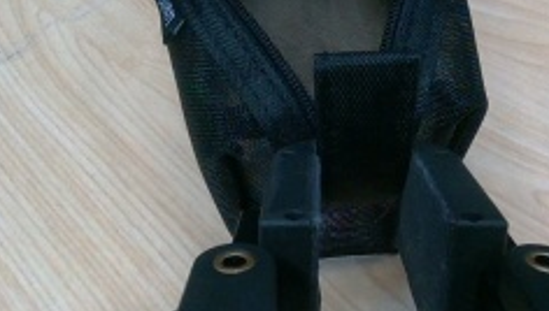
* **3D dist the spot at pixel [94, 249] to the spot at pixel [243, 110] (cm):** 9.8
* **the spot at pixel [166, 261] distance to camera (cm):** 16.3
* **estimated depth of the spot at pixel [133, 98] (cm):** 21.3
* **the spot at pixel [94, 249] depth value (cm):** 16.9
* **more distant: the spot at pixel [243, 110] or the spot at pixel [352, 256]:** spot at pixel [352, 256]
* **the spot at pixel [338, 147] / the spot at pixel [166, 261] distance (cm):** 9.1
